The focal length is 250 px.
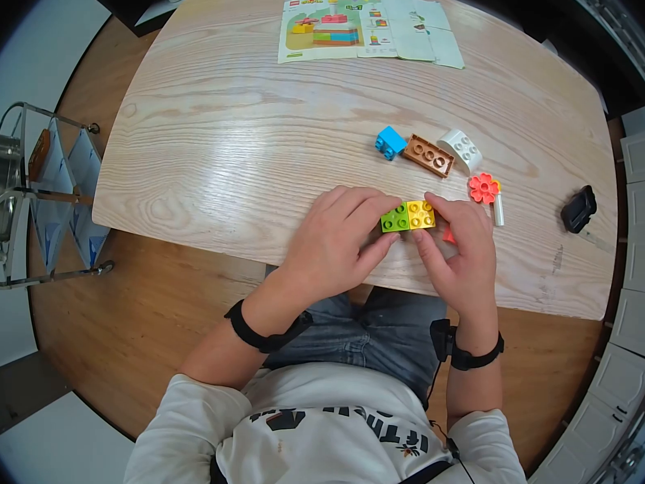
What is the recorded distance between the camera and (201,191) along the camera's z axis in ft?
1.036

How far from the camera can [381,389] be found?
310 mm

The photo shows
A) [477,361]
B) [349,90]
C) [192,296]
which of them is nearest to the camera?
[477,361]

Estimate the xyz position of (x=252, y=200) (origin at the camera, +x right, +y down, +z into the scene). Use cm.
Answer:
(-8.9, -5.3, 31.0)

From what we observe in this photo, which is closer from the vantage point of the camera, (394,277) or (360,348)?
(394,277)

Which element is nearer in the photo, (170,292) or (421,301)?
(421,301)

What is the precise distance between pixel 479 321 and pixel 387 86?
1.068 ft

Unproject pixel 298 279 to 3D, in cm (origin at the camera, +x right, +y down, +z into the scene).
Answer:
(-2.4, 3.7, 25.3)

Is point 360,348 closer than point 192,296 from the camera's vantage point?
Yes

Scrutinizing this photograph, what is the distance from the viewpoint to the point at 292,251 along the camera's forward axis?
271 millimetres

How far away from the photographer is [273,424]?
0.214 metres

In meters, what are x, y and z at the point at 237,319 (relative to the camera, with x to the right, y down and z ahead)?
(-0.100, 0.090, 0.273)

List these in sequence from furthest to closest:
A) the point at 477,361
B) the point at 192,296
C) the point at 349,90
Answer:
the point at 192,296, the point at 349,90, the point at 477,361

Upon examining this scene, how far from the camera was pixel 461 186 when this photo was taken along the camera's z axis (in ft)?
0.953

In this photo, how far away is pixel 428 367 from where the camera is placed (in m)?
0.411

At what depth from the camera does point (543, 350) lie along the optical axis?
0.918 metres

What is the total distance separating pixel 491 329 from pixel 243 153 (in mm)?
386

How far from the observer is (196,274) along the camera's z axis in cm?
109.0

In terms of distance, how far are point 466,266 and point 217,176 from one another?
326mm

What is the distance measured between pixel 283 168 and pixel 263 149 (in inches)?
1.60

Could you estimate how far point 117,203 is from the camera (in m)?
0.331

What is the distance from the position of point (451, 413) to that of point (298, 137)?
1.575ft

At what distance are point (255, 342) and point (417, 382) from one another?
32.6cm
